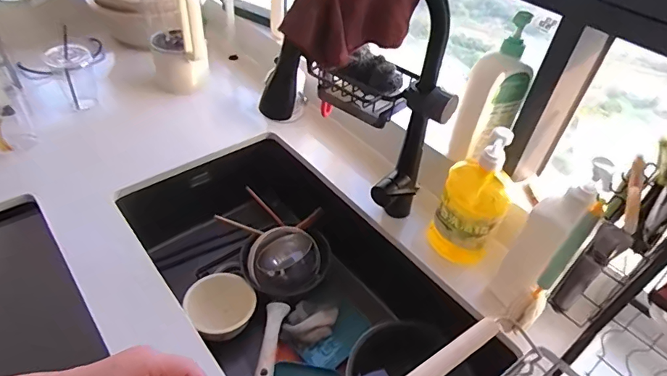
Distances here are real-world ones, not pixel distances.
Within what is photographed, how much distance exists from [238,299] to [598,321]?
1.905ft

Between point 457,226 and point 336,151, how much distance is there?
537mm

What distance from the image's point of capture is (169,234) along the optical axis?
99.1 centimetres

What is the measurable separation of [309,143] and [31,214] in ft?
2.05

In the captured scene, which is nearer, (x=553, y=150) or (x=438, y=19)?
(x=438, y=19)

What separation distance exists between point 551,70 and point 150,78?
2.863ft

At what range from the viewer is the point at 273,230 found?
0.89 metres

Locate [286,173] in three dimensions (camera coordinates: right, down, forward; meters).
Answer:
(-0.114, -0.036, 1.053)

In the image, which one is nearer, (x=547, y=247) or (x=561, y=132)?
(x=547, y=247)

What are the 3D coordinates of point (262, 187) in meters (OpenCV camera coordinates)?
(-0.175, -0.001, 1.057)

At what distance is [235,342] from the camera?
80.2 centimetres

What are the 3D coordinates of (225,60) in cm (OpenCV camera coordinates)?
(-30.9, -36.3, 123.0)

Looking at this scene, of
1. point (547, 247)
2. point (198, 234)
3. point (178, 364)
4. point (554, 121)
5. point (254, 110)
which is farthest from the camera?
point (254, 110)

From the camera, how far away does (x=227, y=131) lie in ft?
3.68

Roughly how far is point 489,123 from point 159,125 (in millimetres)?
759

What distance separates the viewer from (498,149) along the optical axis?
24.66 inches

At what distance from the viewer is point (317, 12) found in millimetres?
512

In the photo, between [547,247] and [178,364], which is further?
[547,247]

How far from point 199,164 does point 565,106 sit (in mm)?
697

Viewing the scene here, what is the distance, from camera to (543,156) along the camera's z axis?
755 mm

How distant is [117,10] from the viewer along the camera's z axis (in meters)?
1.10

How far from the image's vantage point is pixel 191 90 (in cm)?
108.7

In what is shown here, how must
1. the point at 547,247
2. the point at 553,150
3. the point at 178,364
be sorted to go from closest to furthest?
the point at 178,364 → the point at 547,247 → the point at 553,150
